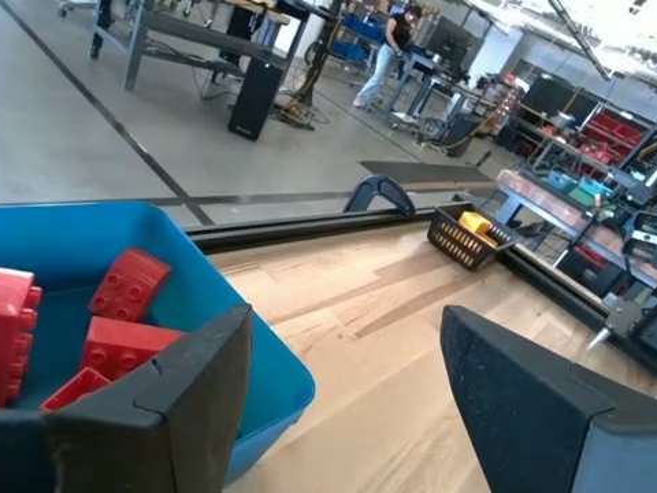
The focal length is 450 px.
Query: How much left-right adjustment before the fingers are lined up with the red block at (0, 312)? Reply in plain English.
Result: Should be 143 millimeters to the left.
Query: what's the forward distance to the red block at (0, 312) from the fingertips along the gripper's axis
Reply in plain English.
Result: 68 millimeters along the approach axis.
